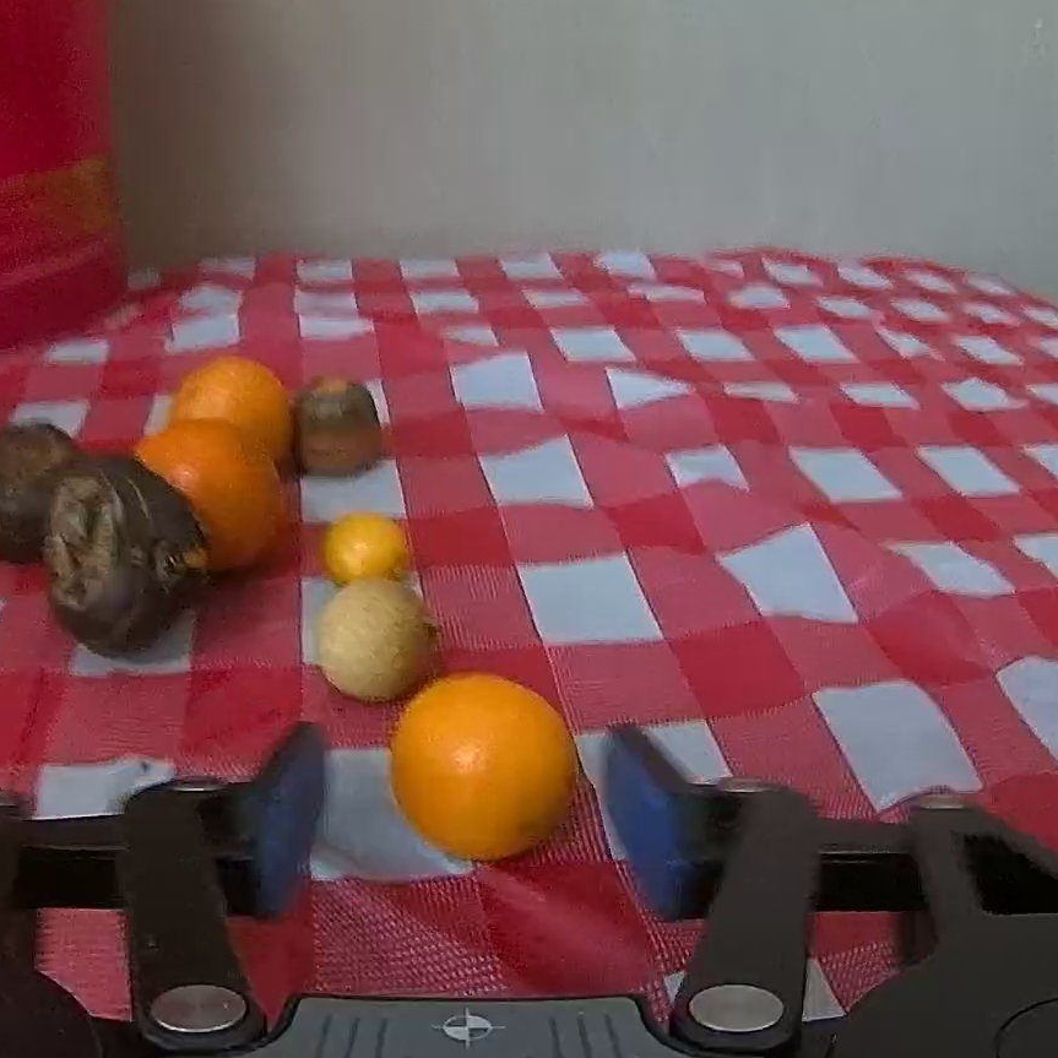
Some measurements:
Planning a pinch grasp: is the orange at 484,758 narrower than the 2 in finger gap? Write 1 for yes and 0 for no. Answer: 1
Which has the larger distance to the camera, the orange at 484,758 or the brown kiwi-like fruit at 124,536? Answer: The brown kiwi-like fruit is further.
